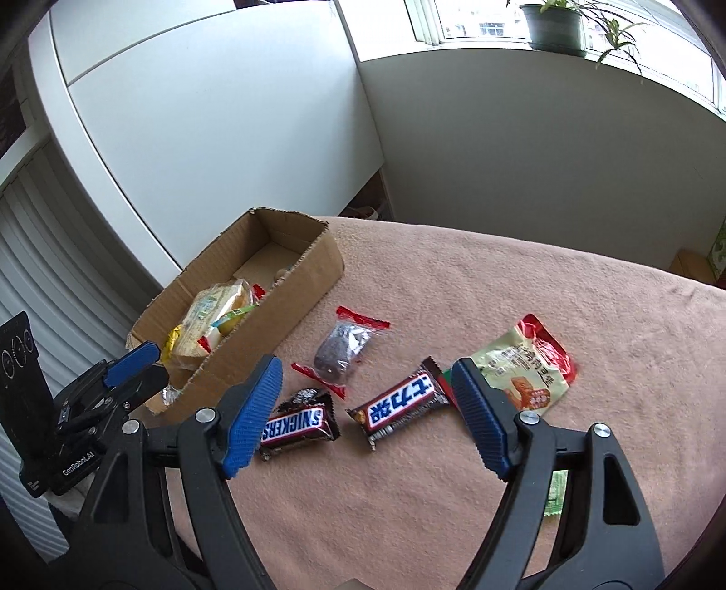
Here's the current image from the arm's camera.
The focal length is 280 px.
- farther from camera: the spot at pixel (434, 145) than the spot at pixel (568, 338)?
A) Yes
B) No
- A) Yes
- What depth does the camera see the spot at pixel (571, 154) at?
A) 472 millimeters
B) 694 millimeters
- A) 472 millimeters
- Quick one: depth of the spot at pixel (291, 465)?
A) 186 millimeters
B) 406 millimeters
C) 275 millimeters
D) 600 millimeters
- A) 186 millimeters
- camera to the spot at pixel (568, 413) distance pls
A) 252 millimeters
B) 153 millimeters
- B) 153 millimeters
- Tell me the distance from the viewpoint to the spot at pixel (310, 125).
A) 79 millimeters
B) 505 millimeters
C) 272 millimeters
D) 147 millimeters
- B) 505 millimeters
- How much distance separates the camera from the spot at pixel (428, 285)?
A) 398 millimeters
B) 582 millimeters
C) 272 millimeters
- C) 272 millimeters
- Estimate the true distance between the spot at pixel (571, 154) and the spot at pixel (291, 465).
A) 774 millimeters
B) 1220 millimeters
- A) 774 millimeters
